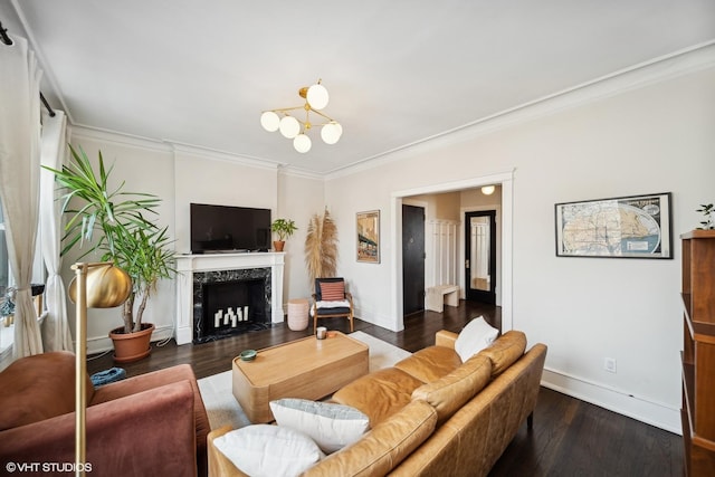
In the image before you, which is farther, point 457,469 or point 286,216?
point 286,216

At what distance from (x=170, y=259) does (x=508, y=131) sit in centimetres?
467

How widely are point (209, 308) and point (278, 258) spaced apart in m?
1.31

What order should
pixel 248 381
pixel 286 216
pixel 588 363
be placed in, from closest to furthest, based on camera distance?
pixel 248 381, pixel 588 363, pixel 286 216

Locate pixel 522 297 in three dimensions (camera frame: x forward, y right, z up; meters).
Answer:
(2.88, 1.79, -0.64)

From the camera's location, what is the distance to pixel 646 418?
2.17m

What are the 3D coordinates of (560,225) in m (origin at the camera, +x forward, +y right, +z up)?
(2.61, 1.99, 0.13)

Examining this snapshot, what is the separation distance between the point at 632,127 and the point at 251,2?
10.1 feet

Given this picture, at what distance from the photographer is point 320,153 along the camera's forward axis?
431 cm

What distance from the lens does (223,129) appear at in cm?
336

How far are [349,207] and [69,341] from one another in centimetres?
402

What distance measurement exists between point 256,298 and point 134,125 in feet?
9.73

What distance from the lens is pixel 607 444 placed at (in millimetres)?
1938

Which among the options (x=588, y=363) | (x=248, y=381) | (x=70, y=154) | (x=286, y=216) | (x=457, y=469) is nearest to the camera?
(x=457, y=469)

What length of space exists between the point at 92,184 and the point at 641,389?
5.15 metres

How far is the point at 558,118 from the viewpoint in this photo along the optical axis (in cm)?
263

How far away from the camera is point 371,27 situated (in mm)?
1744

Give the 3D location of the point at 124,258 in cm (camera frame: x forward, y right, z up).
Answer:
(326, -286, -25)

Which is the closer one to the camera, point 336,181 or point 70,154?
point 70,154

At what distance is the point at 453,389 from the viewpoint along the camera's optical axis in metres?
1.34

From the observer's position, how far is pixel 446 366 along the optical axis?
222cm

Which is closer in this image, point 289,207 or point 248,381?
point 248,381

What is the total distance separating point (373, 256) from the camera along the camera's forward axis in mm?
4648
